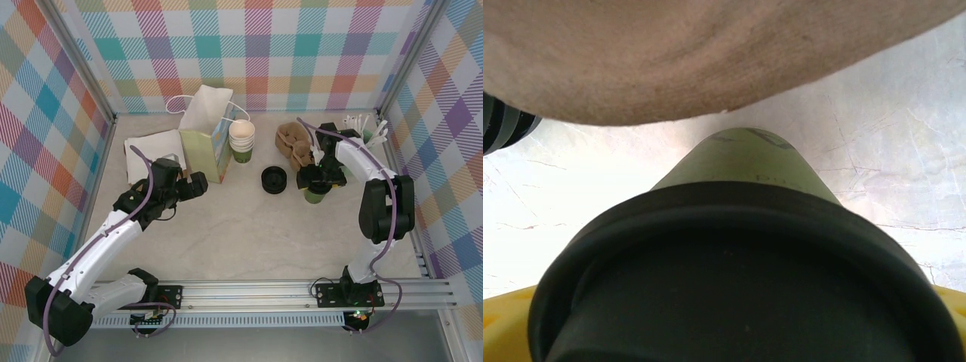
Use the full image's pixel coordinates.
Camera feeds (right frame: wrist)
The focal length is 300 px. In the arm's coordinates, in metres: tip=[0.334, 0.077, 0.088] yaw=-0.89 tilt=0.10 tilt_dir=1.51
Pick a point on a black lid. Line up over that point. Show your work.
Black lid: pixel (739, 286)
Spot straight below the gripper: (734, 191)
Gap right in the picture ≈ 0.005 m
Gap up in the picture ≈ 0.036 m, ignoring height (the point only appears below the landing spot because of the viewpoint)
Picture right, in the arm's axes = (cos(yaw), sin(yaw)) = (cos(-0.89), sin(-0.89)) = (0.629, -0.777)
Picture up, in the arm's axes = (-sin(yaw), cos(yaw)) = (0.777, 0.629)
Move = gap right · picture right + gap up · picture up = 0.005 · (0.629, -0.777) + 0.036 · (0.777, 0.629) = (0.031, 0.019) m
Target = tip + move = (0.334, 0.077) + (0.031, 0.019) = (0.365, 0.096) m
Length of the move = √(0.031² + 0.019²) = 0.036 m
Lined up to begin with (within 0.02 m)? 0.036 ≥ 0.02, so no
